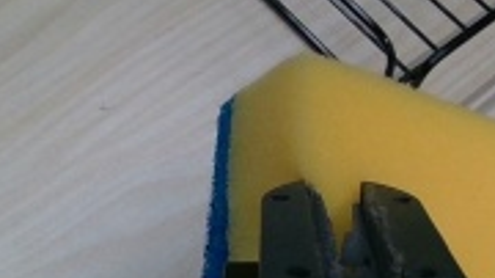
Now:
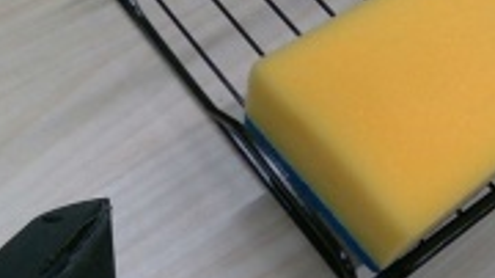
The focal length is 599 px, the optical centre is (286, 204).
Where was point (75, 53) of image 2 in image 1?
out of view
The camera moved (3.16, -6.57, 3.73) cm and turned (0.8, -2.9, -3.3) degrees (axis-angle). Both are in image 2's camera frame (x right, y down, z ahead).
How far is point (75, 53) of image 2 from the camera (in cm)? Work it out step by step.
Match in image 1: out of view, so can't triangulate
Depth ≈ 25.1 cm
